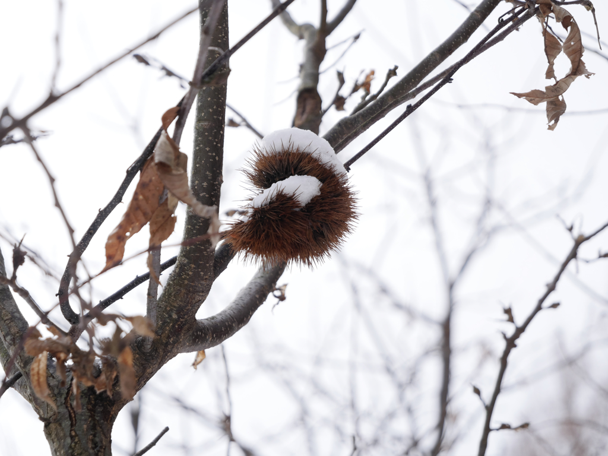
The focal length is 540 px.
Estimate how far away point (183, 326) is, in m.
0.343
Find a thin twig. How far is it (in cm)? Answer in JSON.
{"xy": [95, 226], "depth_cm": 26.0}
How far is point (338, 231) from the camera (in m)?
0.363
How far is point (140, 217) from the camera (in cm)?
24.8
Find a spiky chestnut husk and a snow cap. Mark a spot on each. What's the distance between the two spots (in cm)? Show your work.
Spiky chestnut husk: at (288, 214), depth ≈ 33.8 cm
Snow cap: at (304, 146), depth ≈ 35.5 cm
Difference across the image ≈ 4.7 cm
Depth difference = 35.5 − 33.8 = 1.7 cm
Straight-line distance = √(difference across the image² + depth difference²) = √(4.7² + 1.7²) = 5.0 cm
